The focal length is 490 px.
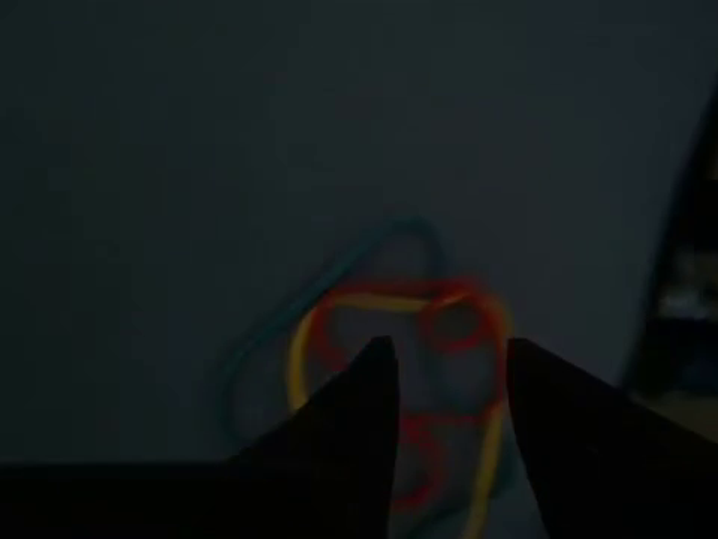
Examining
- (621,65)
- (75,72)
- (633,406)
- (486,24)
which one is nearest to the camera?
(633,406)

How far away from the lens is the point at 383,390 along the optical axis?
82 millimetres

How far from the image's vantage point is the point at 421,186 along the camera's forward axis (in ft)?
0.567

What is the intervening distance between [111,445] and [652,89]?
25.0cm

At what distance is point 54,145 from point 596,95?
0.193 meters

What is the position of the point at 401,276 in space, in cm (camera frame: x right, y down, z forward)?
(1.6, 0.2, 17.4)

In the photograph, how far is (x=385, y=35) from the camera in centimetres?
16.2

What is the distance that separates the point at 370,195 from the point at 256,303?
0.052 m

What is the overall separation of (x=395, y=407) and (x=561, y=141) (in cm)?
14.5

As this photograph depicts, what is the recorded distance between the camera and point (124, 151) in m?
0.142

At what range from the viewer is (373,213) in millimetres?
168

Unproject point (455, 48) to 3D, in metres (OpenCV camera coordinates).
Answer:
(0.034, -0.079, 0.170)

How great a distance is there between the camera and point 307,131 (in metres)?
0.158

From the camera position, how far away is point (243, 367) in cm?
16.0

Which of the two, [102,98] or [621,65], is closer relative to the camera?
[102,98]

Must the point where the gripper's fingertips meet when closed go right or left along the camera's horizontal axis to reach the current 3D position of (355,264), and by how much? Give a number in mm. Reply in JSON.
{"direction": "left", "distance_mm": 23}

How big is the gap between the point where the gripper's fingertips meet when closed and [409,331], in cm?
7.1

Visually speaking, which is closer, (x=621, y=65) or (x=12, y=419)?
(x=12, y=419)

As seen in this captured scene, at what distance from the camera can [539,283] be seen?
19.6 centimetres

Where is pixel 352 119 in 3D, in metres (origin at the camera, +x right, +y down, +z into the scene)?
(-0.002, -0.050, 0.162)

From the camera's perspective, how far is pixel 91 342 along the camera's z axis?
146mm

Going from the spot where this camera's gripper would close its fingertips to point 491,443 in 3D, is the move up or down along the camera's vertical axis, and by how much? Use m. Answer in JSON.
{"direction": "down", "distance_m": 0.054}

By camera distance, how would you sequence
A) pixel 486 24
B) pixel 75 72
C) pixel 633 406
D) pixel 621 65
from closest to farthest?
pixel 633 406 < pixel 75 72 < pixel 486 24 < pixel 621 65

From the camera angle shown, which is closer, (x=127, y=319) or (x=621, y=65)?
(x=127, y=319)

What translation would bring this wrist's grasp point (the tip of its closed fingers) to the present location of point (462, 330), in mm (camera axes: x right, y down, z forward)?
(19, 4, 79)

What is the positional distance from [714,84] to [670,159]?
0.150 ft

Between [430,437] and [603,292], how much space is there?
0.335 feet
